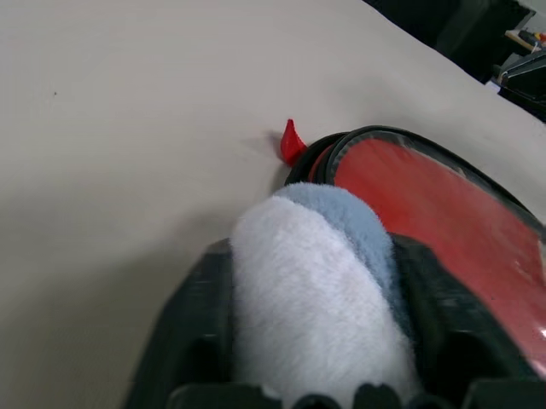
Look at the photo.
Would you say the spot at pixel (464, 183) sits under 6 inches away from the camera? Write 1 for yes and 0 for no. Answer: 0
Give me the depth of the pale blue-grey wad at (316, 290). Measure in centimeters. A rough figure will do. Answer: Roughly 7 centimeters
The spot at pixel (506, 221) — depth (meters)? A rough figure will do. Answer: Roughly 0.23 meters
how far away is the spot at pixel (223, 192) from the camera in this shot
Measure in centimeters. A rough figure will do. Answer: Roughly 16 centimeters
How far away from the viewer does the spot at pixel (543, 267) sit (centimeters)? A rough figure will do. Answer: Roughly 21 centimeters
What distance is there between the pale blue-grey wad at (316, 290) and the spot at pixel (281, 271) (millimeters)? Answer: Roughly 9 millimeters
